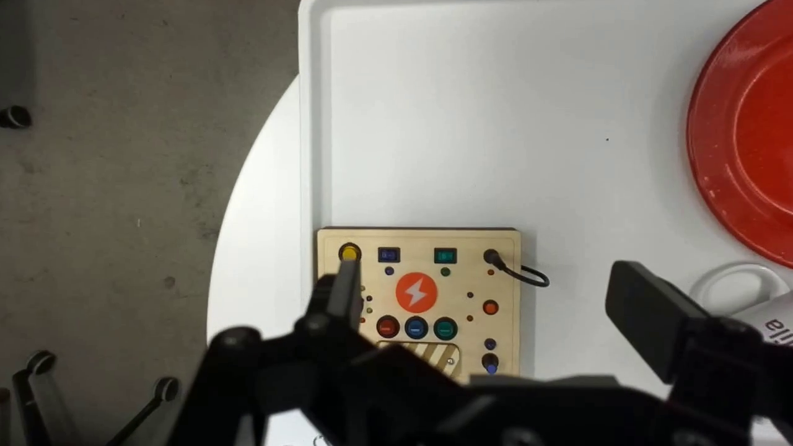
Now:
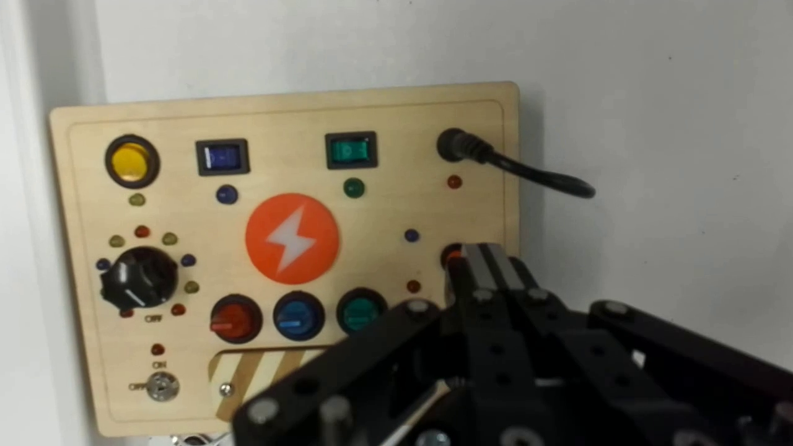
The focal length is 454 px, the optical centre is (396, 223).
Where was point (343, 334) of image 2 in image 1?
[436, 337]
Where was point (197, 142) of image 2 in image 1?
[378, 247]
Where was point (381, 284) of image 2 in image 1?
[454, 315]
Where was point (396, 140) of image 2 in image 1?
[465, 253]
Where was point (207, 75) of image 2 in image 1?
[379, 213]
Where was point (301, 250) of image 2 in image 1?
[420, 297]
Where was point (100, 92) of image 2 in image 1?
[330, 218]
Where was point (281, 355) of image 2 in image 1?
[407, 345]
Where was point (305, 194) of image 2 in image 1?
[423, 273]
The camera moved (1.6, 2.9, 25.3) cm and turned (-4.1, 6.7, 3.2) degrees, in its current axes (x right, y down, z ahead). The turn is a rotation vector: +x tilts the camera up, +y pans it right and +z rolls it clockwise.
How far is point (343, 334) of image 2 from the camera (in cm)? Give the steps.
Same point in image 1: (436, 337)
Lens distortion: small
Without the rotation = (436, 337) rotated by (4.1, -6.7, -3.2) degrees = (388, 302)
Disparity in x = 388 - 343 = 45 px
Pixels from centre = 388 - 396 = -8 px
Depth = (focal length * move right - pixels from centre * move ahead) / disparity = (454 * 1.6 - (-8) * 25.3) / 45 = (726.4 - (-202.4)) / 45 = 928.8 / 45 = 20.6 cm
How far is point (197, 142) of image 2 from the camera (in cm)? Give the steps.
Same point in image 1: (378, 247)
Lens distortion: small
Without the rotation = (378, 247) rotated by (4.1, -6.7, -3.2) degrees = (325, 217)
Disparity in x = 325 - 197 = 128 px
Pixels from centre = 325 - 396 = -71 px
Depth = (focal length * move right - pixels from centre * move ahead) / disparity = (454 * 1.6 - (-71) * 25.3) / 128 = (726.4 - (-1796.3)) / 128 = 2522.7 / 128 = 19.7 cm
